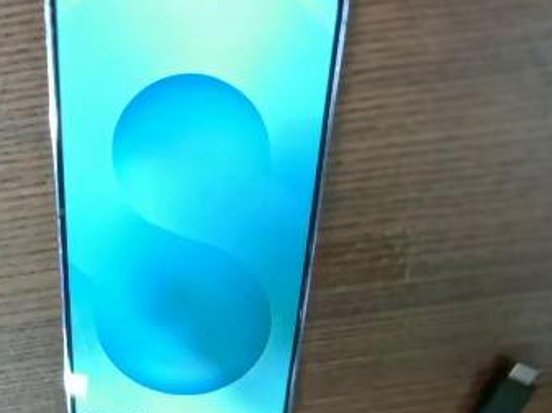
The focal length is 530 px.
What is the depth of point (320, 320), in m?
0.17
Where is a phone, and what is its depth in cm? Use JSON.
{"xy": [194, 46], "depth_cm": 12.9}
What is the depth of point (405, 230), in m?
0.16
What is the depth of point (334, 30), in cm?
12.8
